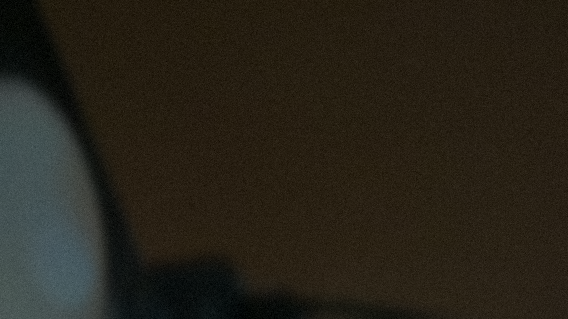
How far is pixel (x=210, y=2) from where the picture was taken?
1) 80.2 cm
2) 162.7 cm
1

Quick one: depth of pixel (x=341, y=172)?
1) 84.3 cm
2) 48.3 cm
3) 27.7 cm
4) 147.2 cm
1

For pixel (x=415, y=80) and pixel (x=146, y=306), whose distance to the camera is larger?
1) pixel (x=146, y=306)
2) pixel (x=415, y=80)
2

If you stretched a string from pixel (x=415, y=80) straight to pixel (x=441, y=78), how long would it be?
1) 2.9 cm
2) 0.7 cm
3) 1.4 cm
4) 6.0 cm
1

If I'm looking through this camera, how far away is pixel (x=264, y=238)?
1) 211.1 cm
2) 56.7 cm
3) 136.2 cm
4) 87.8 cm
4

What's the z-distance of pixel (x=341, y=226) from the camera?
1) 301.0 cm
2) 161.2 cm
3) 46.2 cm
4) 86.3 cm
4

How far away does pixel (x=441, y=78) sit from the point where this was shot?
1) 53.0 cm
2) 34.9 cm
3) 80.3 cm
3

